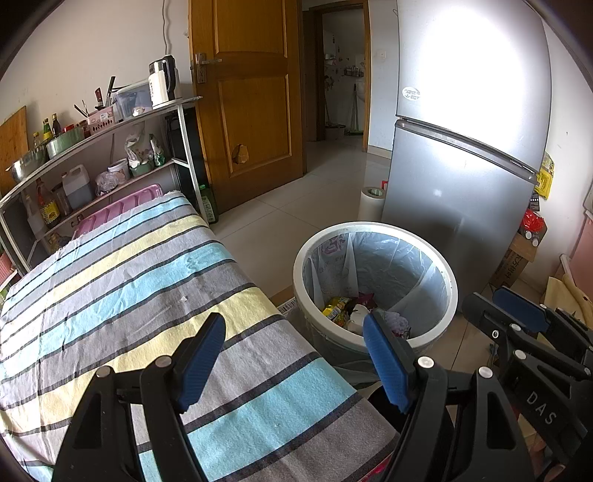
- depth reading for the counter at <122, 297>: 23 cm.
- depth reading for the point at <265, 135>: 131 cm.
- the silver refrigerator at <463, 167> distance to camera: 48 cm.
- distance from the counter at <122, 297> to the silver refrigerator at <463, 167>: 80 cm.
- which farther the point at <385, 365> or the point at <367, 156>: The point at <367, 156>.
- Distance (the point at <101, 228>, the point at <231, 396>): 45 cm.
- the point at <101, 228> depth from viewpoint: 36 cm.
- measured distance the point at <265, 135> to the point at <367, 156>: 139 cm.
